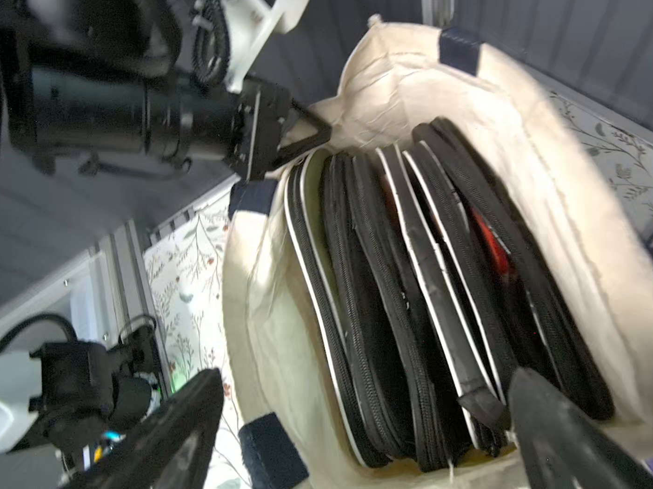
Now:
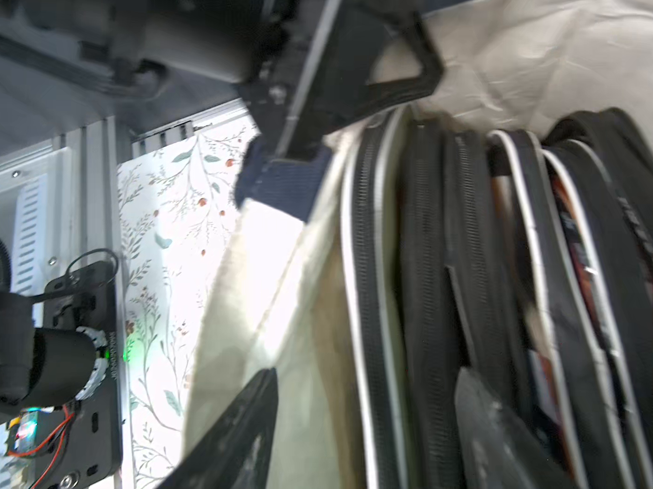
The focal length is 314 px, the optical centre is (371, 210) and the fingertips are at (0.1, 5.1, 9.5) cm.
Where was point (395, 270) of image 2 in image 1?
[323, 235]
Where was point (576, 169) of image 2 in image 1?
[419, 155]
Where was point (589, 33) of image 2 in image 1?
[404, 84]
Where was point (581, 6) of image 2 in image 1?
[391, 73]
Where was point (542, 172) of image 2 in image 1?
[400, 162]
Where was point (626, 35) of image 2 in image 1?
[419, 81]
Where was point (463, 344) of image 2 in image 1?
[366, 262]
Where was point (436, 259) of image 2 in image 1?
[344, 222]
